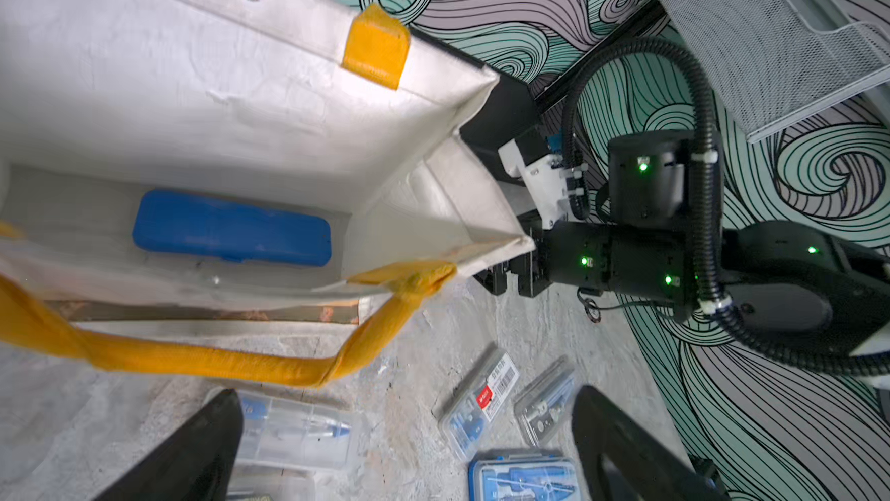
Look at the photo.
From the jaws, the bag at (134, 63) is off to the left as seen in the photo.
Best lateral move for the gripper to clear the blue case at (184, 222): right.
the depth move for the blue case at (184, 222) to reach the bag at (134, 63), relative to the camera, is closer
